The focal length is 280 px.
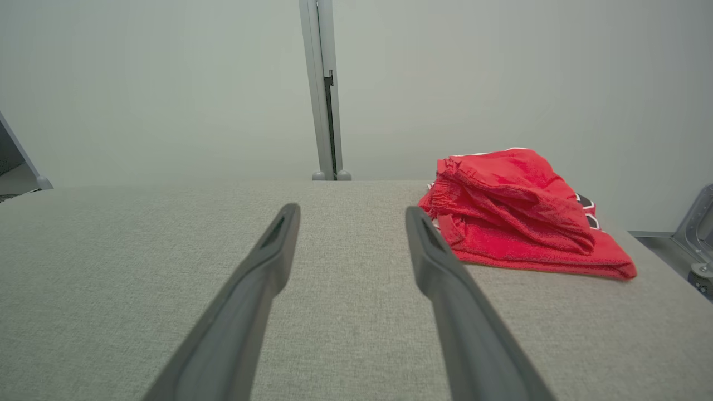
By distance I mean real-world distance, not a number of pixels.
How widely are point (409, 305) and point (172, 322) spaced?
205mm

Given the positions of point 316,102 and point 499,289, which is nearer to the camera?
point 499,289

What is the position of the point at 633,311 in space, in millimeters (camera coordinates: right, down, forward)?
(241, 100, 225)

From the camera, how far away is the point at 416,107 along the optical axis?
0.667 metres

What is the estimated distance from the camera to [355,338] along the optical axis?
215 mm

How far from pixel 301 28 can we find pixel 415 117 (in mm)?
329

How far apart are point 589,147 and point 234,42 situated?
0.903 metres

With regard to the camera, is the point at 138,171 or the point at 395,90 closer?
the point at 395,90

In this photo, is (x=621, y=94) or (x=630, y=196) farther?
(x=630, y=196)

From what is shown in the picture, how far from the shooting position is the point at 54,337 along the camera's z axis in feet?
0.720

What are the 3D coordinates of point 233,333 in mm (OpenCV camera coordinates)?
(-27, 31, 61)

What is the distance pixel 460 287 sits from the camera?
7.6 centimetres

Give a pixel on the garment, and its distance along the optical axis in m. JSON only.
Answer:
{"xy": [517, 211], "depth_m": 0.276}

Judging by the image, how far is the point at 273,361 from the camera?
7.95 inches

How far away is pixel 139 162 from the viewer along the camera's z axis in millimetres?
801

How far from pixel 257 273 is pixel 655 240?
1160mm

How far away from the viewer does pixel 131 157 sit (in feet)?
2.604

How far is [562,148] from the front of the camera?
688mm
